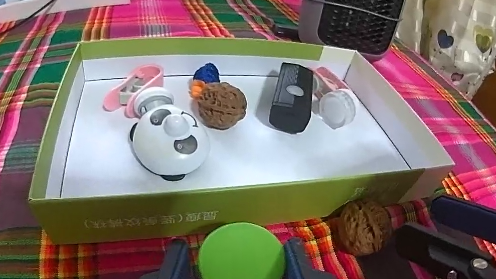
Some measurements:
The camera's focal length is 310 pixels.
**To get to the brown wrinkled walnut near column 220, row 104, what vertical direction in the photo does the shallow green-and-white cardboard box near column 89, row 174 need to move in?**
up

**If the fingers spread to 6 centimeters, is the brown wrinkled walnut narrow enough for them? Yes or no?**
yes

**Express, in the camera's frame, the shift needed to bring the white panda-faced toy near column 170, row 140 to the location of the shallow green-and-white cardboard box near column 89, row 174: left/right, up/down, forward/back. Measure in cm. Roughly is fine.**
left by 5 centimeters, down by 2 centimeters, back by 0 centimeters

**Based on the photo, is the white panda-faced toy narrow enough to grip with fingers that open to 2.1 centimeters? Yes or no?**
no

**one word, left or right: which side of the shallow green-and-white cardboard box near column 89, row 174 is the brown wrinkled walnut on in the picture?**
right

